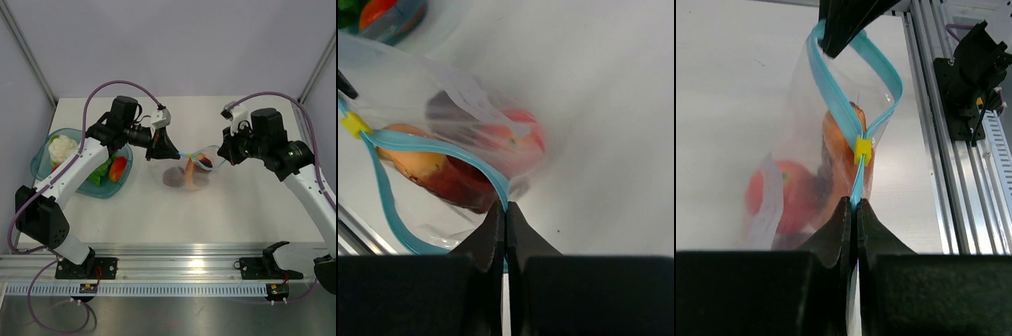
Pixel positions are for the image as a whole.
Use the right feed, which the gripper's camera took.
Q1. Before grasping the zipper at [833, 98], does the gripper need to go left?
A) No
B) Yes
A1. B

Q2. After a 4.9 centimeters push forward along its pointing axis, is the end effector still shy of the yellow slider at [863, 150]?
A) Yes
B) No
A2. B

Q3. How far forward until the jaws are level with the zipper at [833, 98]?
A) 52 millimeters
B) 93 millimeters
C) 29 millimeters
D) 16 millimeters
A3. A

